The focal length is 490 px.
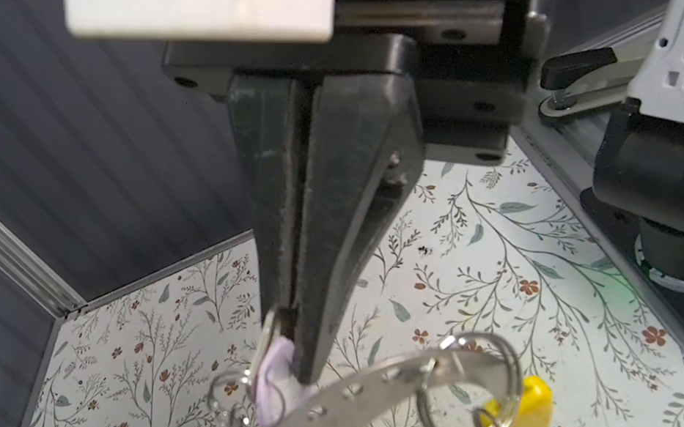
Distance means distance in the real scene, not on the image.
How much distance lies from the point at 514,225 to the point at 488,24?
17.81 inches

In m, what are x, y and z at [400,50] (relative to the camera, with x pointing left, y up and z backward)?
(-0.013, 0.037, -0.123)

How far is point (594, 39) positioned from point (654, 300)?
36.2cm

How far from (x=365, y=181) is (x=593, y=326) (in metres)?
0.399

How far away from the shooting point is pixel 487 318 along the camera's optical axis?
498 mm

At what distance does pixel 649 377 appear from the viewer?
1.401 ft

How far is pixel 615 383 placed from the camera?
0.430 meters

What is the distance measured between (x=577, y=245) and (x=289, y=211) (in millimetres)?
442

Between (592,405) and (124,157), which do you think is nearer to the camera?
(592,405)

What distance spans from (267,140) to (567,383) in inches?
15.32

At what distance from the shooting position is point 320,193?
0.129 m

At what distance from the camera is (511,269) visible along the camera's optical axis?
52.3 centimetres

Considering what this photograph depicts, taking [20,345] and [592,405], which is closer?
[592,405]

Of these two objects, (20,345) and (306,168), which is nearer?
(306,168)

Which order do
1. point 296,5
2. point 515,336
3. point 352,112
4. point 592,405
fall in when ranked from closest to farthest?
point 296,5 → point 352,112 → point 592,405 → point 515,336

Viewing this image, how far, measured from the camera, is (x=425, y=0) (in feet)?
0.424

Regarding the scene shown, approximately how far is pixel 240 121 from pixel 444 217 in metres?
0.484

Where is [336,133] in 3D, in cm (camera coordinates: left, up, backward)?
(0.2, 1.9, -12.5)

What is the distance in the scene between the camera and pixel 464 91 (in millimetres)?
149

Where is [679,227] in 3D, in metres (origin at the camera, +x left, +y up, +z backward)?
(-0.213, -0.007, -0.384)

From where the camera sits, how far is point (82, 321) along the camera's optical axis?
28.32 inches

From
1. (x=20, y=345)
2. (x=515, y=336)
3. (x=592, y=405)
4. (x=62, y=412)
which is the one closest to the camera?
(x=592, y=405)

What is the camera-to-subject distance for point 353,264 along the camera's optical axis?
154mm
